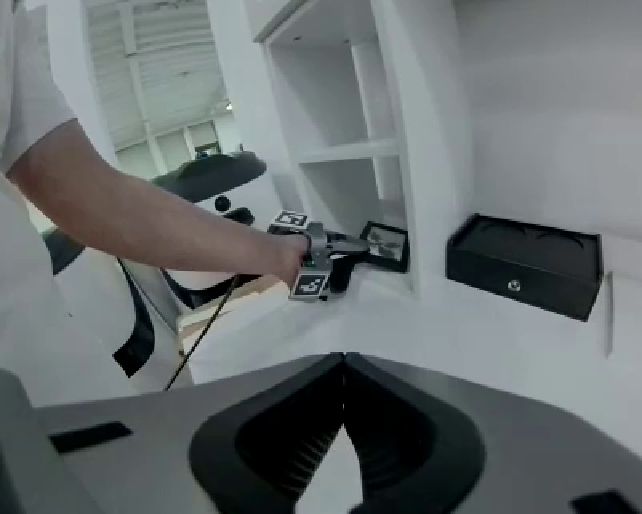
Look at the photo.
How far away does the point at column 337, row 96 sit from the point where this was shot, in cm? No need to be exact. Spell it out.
forty-eight centimetres
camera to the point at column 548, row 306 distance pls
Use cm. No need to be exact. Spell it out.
twenty-seven centimetres
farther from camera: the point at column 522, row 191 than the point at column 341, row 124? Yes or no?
no
